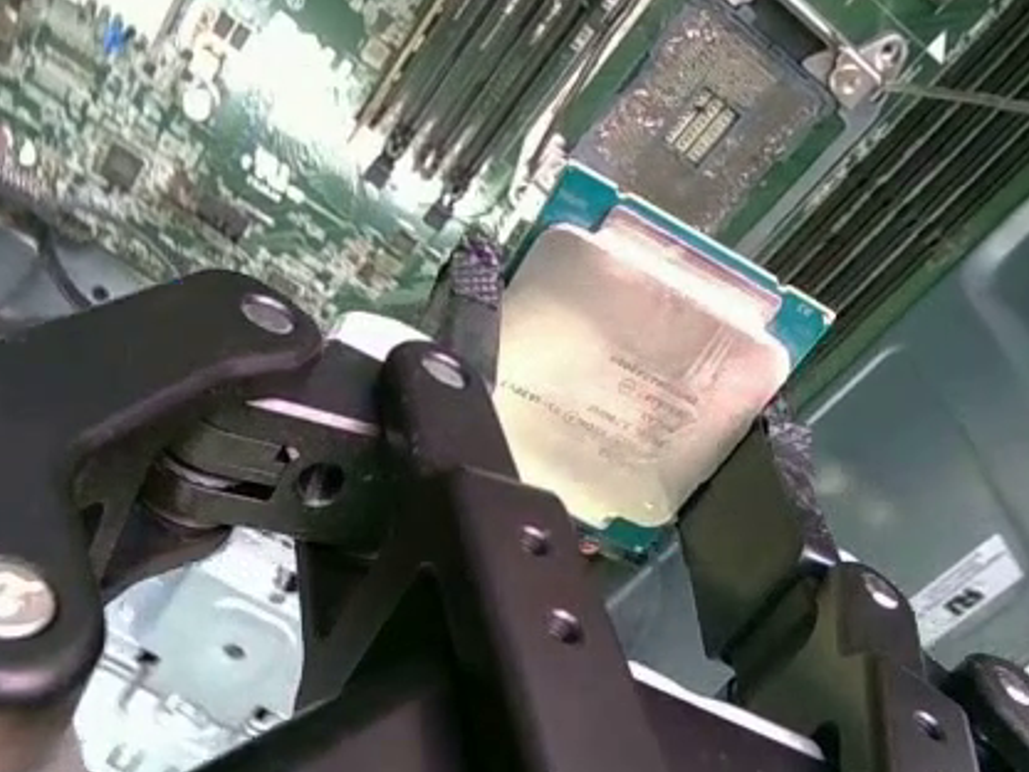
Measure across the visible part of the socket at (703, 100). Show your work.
Physical size ≈ 4.9 cm
Opposite edges: (646, 59), (784, 160)
Size in the image = √((784 − 646)² + (160 − 59)²) = 171 px
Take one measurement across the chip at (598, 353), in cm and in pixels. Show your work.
Physical size ≈ 4.2 cm
Opposite edges: (501, 294), (738, 439)
Size in the image = √((738 − 501)² + (439 − 294)²) = 278 px
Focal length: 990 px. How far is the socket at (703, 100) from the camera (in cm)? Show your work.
Distance from the camera = focal length × physical size / size in the image = 990 × 4.9 / 171 = 28.4 cm
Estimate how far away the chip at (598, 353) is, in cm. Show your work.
Distance from the camera = focal length × physical size / size in the image = 990 × 4.2 / 278 = 15.0 cm
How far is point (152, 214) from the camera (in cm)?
30.4
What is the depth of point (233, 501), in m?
0.10
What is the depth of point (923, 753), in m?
0.09
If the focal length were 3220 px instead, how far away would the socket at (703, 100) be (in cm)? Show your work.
Distance from the camera = focal length × physical size / size in the image = 3220 × 4.9 / 171 = 92.3 cm
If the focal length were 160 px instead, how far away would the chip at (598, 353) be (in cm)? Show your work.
Distance from the camera = focal length × physical size / size in the image = 160 × 4.2 / 278 = 2.4 cm
